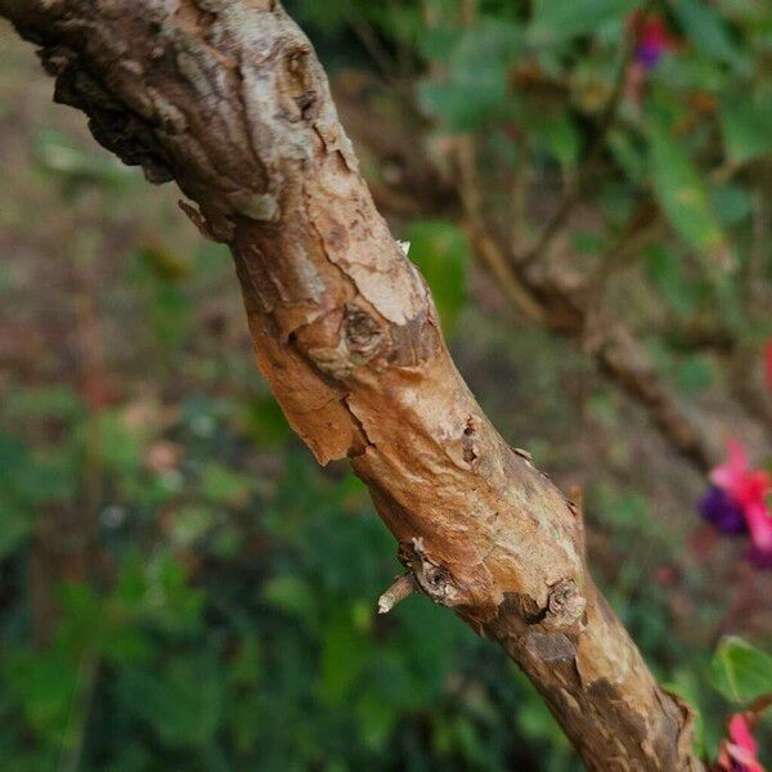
the green leaf at <683, 194> size along longest axis ... 4 centimetres.
the pink flower at <650, 39> / the knot on branch at <350, 345> distance ... 28 centimetres.
the green leaf at <683, 194> depth ... 40 centimetres.
